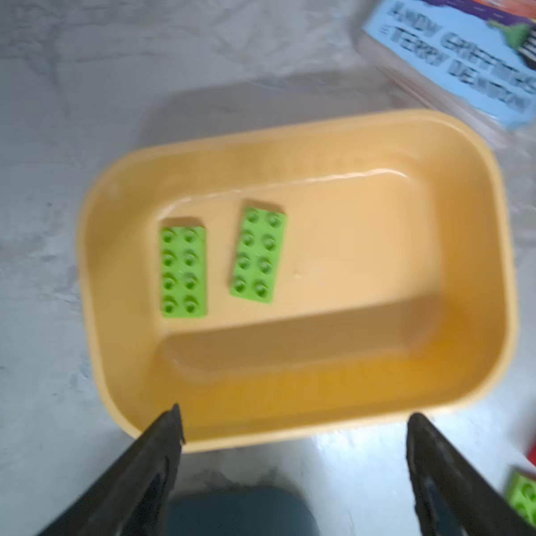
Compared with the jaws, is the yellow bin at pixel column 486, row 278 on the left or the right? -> I'd say right.
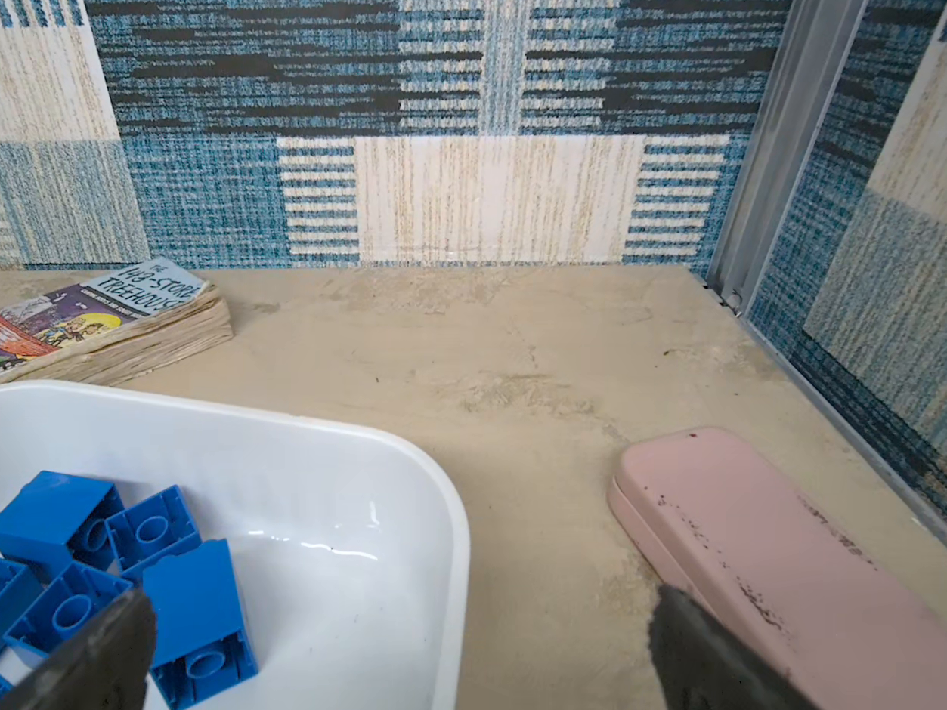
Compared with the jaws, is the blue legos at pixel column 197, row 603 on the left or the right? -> I'd say left.
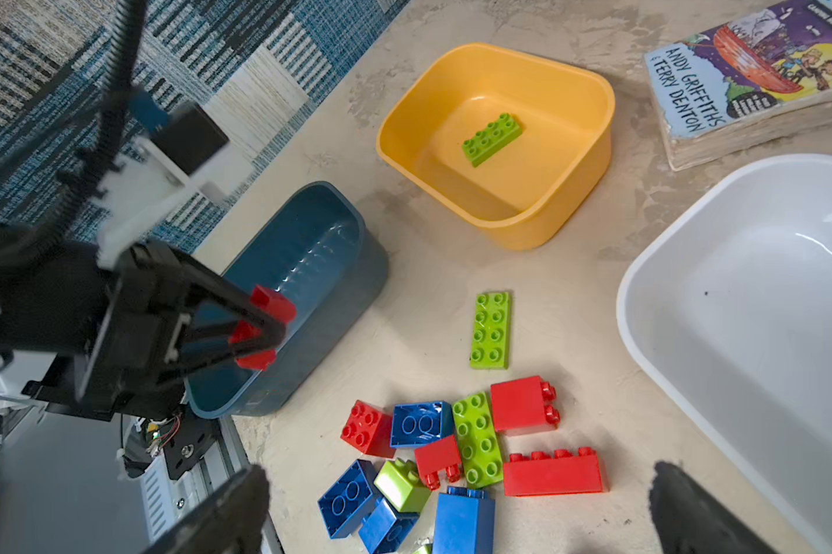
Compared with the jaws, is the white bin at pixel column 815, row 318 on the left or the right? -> I'd say right.
